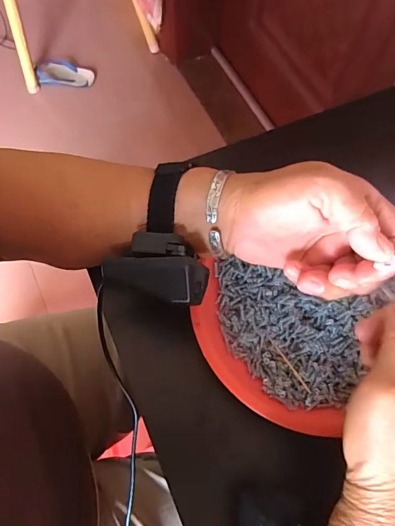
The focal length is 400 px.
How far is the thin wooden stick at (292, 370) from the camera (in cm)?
30.1
